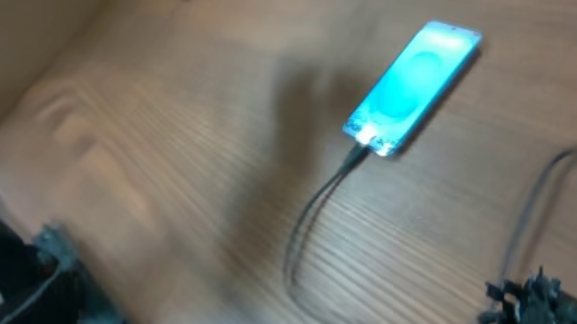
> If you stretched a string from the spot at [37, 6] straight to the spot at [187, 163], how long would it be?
22 inches
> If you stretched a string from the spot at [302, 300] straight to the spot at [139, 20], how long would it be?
25 inches
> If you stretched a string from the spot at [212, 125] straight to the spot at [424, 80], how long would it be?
11 inches
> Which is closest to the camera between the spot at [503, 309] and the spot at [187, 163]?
the spot at [503, 309]
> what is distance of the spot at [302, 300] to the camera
16 inches
